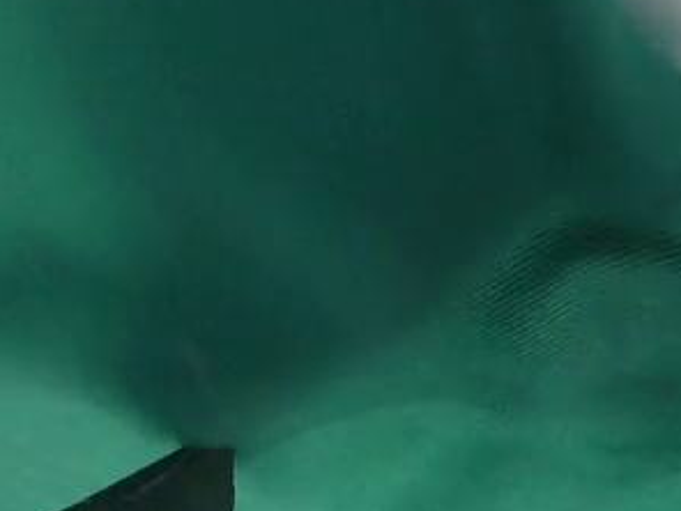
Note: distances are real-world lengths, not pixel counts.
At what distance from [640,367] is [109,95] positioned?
73mm

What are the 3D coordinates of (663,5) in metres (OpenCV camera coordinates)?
(0.027, -0.021, 0.075)

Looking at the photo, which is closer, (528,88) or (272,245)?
(528,88)

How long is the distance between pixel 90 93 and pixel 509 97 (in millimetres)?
42

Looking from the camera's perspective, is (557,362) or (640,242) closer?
(640,242)

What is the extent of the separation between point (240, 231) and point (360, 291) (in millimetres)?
16

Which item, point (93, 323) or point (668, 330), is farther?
point (93, 323)

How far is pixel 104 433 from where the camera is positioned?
16.4 centimetres

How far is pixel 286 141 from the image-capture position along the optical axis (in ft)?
0.319

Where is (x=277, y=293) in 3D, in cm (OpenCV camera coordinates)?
(-0.8, 0.5, 12.0)

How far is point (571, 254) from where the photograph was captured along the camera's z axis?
102mm

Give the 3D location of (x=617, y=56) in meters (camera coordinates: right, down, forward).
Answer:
(0.025, -0.018, 0.080)

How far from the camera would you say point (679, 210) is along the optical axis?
93 mm

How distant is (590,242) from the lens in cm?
9.9

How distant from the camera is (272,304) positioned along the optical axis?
0.400 feet

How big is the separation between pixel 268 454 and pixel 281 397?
0.073 feet

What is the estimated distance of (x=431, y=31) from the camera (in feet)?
0.269

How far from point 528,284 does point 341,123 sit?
0.102 ft

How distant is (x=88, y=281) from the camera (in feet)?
0.413

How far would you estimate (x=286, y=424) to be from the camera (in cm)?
14.9

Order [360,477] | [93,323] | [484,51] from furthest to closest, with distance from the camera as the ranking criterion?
[360,477], [93,323], [484,51]

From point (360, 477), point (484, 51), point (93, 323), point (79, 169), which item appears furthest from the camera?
point (360, 477)

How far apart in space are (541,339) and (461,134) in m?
0.037
